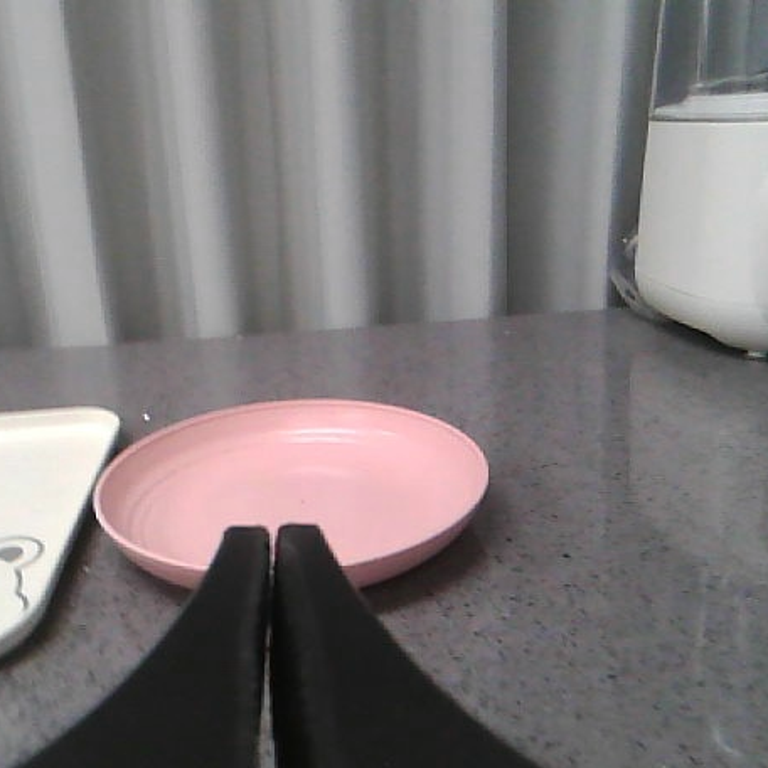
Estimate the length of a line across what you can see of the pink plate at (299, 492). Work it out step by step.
Actual size ≈ 18.6 cm
Opposite edges: (95, 494), (484, 491)
Size in pixels = sqrt((484 - 95)^2 + (494 - 491)^2) = 389 px
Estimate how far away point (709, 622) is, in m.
0.33
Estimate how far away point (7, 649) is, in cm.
33.4
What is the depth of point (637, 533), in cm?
39.1
